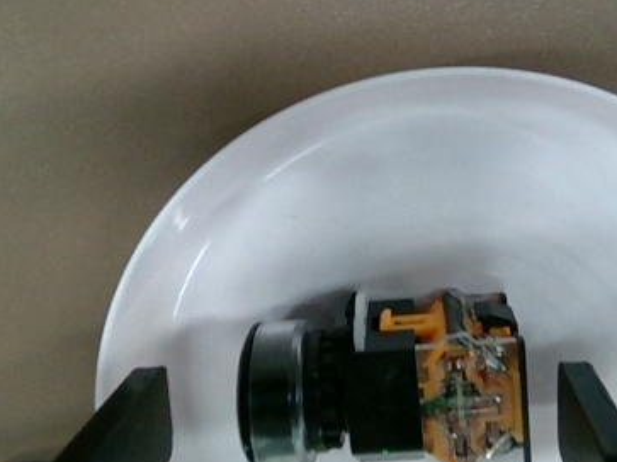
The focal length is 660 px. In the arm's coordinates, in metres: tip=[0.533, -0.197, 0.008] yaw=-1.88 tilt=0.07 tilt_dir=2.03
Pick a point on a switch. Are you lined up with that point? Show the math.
Switch: pixel (378, 398)
Where the gripper would land: (363, 376)
Gap right in the picture ≈ 0.005 m
Gap up in the picture ≈ 0.003 m
Picture right, in the arm's axes = (cos(yaw), sin(yaw)) = (cos(-1.88), sin(-1.88)) = (-0.304, -0.953)
Picture up, in the arm's axes = (-sin(yaw), cos(yaw)) = (0.953, -0.304)
Move = gap right * picture right + gap up * picture up = 0.005 * (-0.304, -0.953) + 0.003 * (0.953, -0.304) = (0.001, -0.006) m
Goal = tip + move = (0.533, -0.197) + (0.001, -0.006) = (0.534, -0.203) m
Distance to move = sqrt(0.001^2 + (-0.006)^2) = 0.006 m
Lined up (within 0.02 m)? 0.006 < 0.02, so yes
